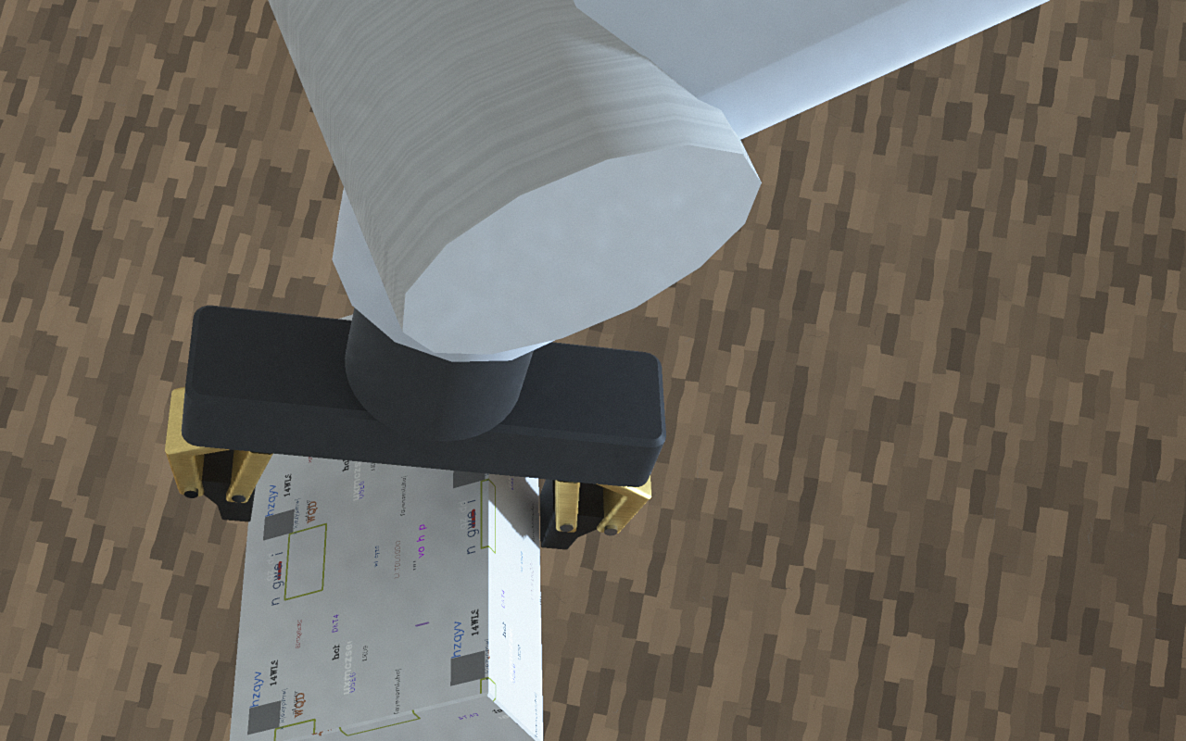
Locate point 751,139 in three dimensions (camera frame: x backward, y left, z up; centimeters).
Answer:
(-210.5, -17.0, 24.8)

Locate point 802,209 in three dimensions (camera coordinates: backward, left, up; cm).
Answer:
(-207.3, -22.2, 17.0)

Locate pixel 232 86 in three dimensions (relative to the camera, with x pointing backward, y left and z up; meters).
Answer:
(-2.186, 0.402, 0.316)

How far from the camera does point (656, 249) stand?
50.0 centimetres

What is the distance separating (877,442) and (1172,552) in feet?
1.001

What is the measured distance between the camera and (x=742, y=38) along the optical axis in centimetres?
45.9

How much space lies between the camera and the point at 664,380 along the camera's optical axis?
6.649 feet

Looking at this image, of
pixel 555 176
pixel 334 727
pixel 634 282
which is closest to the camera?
pixel 555 176

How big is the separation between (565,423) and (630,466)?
2.7 cm

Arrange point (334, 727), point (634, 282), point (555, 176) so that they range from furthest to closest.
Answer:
point (334, 727)
point (634, 282)
point (555, 176)

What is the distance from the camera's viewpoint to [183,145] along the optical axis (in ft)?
7.112

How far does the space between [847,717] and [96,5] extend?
115.7 cm

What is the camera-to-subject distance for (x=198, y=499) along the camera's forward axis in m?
2.033

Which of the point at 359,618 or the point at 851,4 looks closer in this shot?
the point at 851,4

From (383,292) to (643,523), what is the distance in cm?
146.9

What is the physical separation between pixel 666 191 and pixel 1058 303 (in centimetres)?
161.0

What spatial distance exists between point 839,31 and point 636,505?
0.225m

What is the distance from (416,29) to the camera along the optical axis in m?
0.461

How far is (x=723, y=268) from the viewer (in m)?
2.061

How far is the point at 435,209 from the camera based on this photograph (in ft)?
1.482

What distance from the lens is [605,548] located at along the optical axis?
1975mm

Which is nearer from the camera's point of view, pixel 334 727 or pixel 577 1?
pixel 577 1
